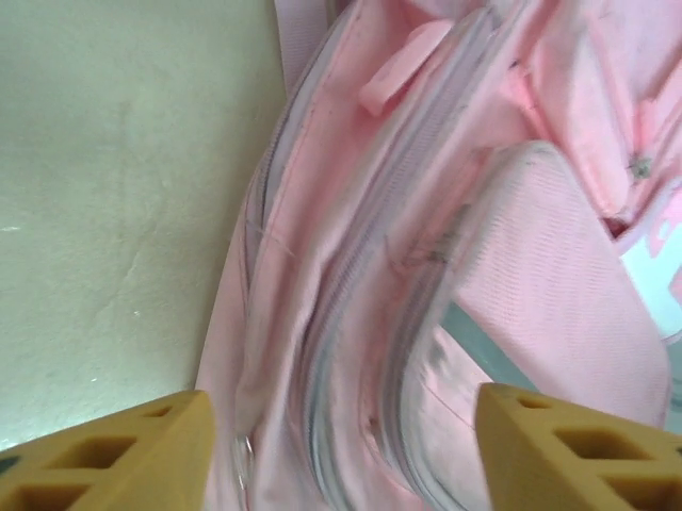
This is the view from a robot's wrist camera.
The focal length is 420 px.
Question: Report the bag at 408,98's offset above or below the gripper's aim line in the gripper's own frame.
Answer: Up 5.8 cm.

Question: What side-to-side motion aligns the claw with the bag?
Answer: Right 2.2 cm.

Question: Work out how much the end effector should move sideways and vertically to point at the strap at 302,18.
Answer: Left 1.5 cm, up 8.3 cm.

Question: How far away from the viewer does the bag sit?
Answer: 13.6 cm.

